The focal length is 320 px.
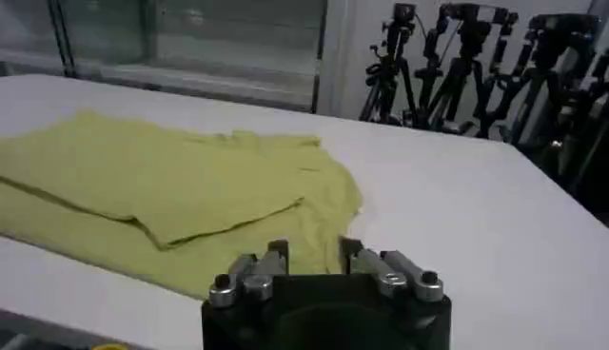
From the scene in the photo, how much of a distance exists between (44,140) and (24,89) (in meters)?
0.374

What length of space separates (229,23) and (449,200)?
1.390 meters

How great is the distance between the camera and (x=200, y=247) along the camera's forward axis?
0.290m

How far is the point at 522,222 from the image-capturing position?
390mm

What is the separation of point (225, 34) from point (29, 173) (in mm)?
1294

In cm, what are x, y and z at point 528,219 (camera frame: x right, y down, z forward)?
(28.2, 4.9, 39.9)

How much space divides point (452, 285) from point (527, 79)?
123.0 centimetres

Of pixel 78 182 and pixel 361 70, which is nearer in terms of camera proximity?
pixel 78 182

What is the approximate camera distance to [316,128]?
634mm

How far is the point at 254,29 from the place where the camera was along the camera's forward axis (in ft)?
4.721

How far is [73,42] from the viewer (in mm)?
1167

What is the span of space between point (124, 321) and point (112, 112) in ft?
1.735

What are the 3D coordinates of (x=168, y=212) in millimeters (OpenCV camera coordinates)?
(-147, 33, 331)

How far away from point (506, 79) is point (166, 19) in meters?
1.541

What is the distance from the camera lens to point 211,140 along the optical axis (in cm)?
52.5

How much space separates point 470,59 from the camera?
1.149 meters

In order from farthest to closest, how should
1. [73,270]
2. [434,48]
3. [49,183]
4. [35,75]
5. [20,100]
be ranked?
[434,48]
[35,75]
[20,100]
[49,183]
[73,270]

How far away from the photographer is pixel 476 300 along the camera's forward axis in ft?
0.881

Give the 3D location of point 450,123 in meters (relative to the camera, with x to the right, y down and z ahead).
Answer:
(0.576, -0.234, 1.269)

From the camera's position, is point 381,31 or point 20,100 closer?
point 20,100

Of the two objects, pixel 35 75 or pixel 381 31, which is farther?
pixel 381 31

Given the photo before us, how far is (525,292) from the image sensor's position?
28.2 cm

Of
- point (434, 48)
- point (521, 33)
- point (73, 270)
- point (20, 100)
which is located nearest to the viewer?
point (73, 270)
